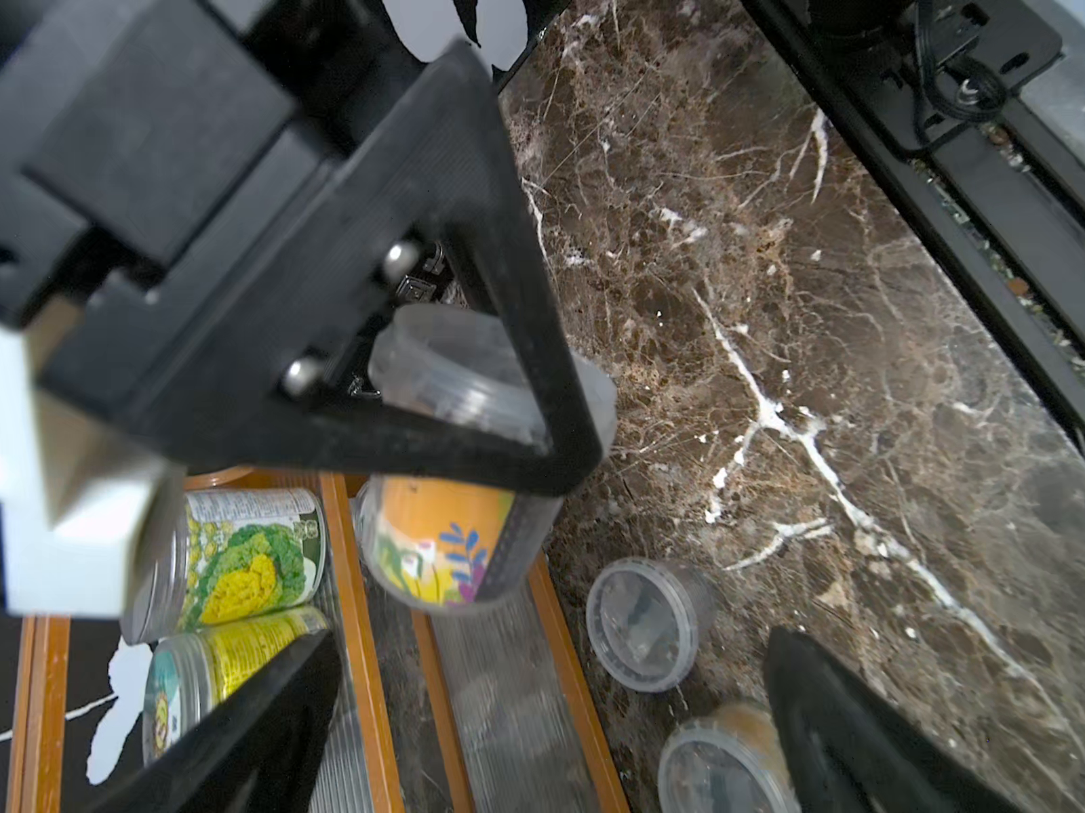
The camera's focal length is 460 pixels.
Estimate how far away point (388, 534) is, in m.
0.122
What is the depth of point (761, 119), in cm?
31.7
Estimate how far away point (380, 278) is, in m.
0.065
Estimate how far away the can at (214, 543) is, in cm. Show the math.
Physical size ≈ 8.0 cm
Edges: (201, 491), (233, 619)
Size in pixels = √((233 - 201)² + (619 - 491)²) = 132 px
Distance from the camera = focal length × physical size / size in pixels = 460 × 8.0 / 132 = 27.9 cm
